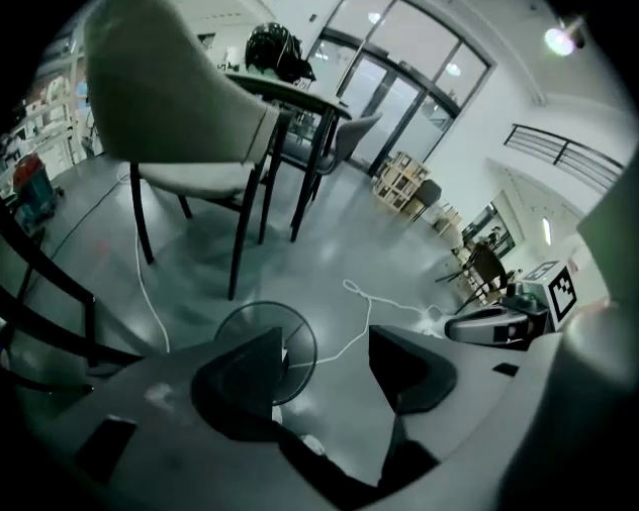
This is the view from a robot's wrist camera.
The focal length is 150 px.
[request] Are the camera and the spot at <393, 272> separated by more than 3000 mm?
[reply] No
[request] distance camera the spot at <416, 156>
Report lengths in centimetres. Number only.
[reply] 295.6
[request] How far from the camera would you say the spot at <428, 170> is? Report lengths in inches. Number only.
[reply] 79.1
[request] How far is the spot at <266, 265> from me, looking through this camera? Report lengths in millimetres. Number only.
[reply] 756
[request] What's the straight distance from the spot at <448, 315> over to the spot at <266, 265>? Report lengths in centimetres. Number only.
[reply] 162.5
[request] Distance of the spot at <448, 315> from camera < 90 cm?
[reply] No
